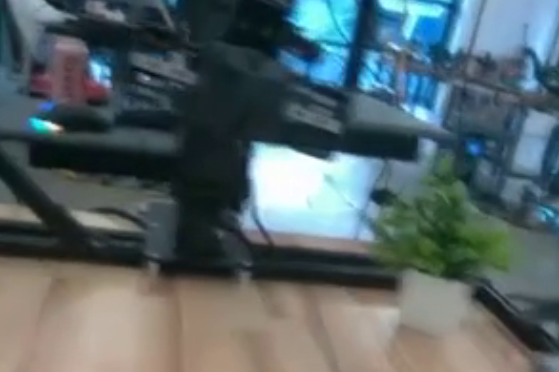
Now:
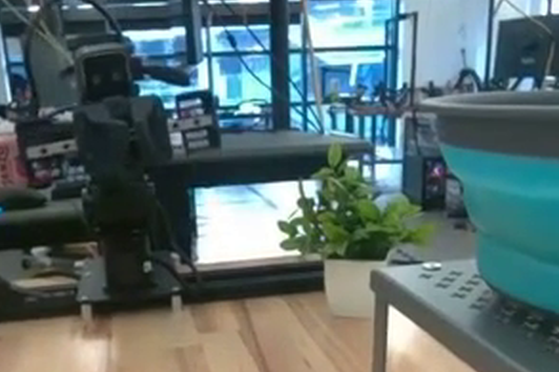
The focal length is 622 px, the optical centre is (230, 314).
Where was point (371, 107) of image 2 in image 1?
[421, 67]
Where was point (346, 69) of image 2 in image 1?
[401, 18]
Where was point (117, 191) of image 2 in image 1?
[211, 149]
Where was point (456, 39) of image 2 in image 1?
[522, 11]
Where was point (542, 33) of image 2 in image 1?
out of view
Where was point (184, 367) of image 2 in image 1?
[255, 355]
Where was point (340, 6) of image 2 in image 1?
out of view
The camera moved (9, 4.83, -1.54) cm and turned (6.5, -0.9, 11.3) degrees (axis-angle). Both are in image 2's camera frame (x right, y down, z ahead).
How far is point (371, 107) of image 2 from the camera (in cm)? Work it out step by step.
In image 1: (421, 67)
Lens distortion: small
Corrected for the turn = (421, 67) rotated by (-6.5, 0.9, -11.3) degrees = (380, 112)
Parallax in x = 380 - 371 = 9 px, too small to triangulate
Depth by eye ≈ 442.9 cm
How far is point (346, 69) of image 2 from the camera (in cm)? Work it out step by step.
In image 1: (401, 18)
Lens distortion: small
Corrected for the turn = (401, 18) rotated by (-6.5, 0.9, -11.3) degrees = (351, 72)
Parallax in x = 351 - 346 = 5 px, too small to triangulate
Depth by eye ≈ 438.5 cm
